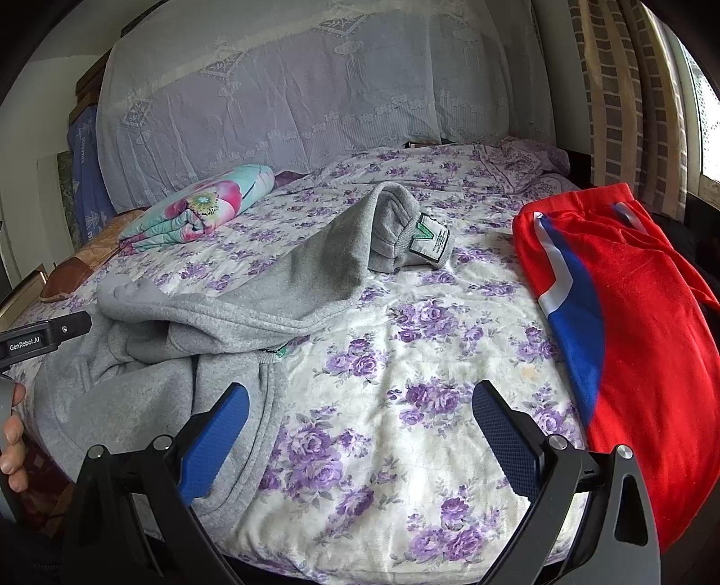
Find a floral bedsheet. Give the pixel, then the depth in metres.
(405,359), 0.22 metres
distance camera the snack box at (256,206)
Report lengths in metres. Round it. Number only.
Not in the image.
